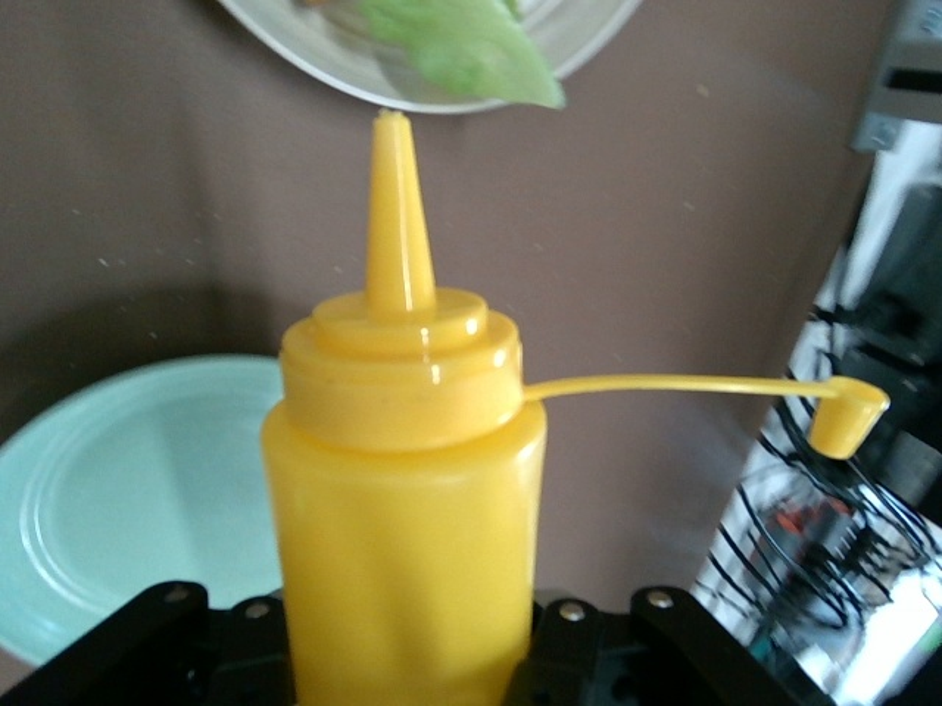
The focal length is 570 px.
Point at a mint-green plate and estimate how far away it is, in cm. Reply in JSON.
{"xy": [133, 484], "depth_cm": 25.5}
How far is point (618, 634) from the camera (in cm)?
10.6
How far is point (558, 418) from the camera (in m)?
0.362
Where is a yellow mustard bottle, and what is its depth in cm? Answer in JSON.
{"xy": [404, 440], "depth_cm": 7.7}
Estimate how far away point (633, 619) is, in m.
0.102
